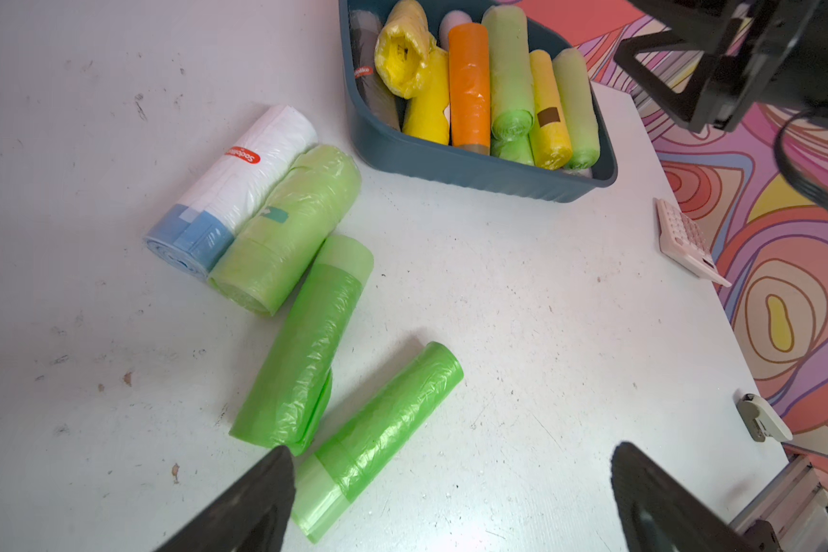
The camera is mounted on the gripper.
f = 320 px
- From the wrist camera, does the long bright green roll near x=503, y=18 show up left or right of the gripper?
- right
- Compute the distance along the gripper's forward axis from the finger tips to the pale green roll near x=519, y=146.
- 34.3 centimeters
- What's the forward offset of the long bright green roll near x=503, y=18 from the fingertips along the tool axis?
- 40.4 centimeters
- Which side would I find the pale green roll near x=519, y=146 on relative to my fingers, left or right?
- right
